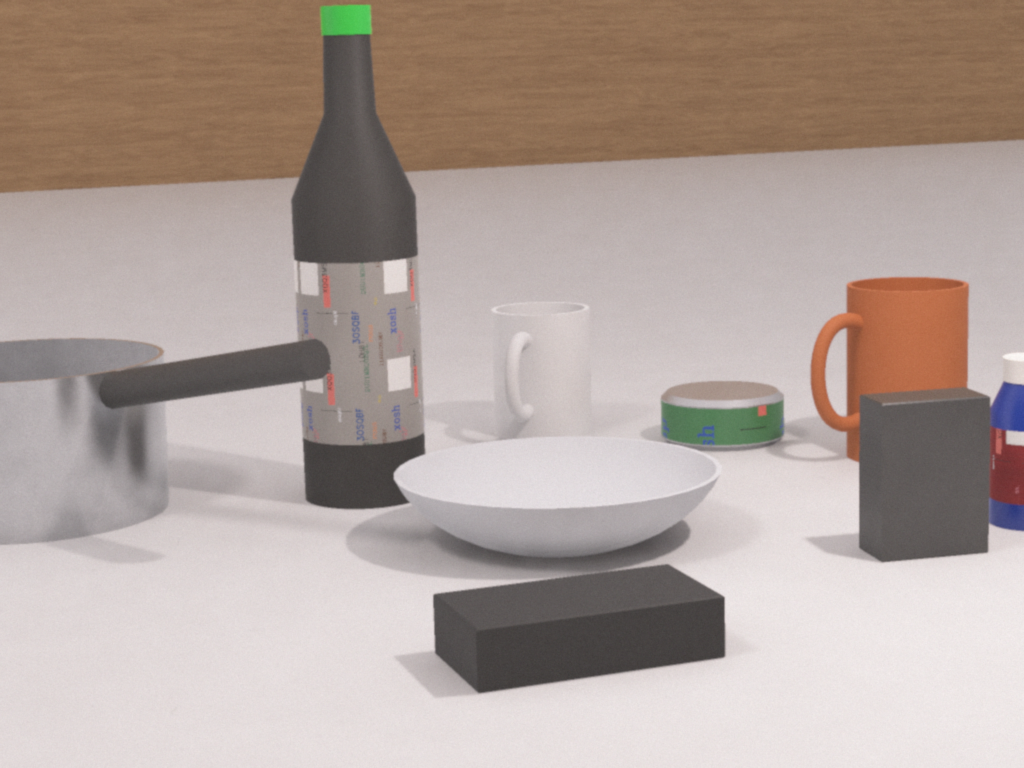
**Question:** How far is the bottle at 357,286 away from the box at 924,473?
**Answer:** 13.9 in

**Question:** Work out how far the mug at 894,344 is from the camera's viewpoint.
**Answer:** 48.9 in

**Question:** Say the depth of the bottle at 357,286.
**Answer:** 45.7 in

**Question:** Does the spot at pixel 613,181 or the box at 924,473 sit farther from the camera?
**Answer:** the spot at pixel 613,181

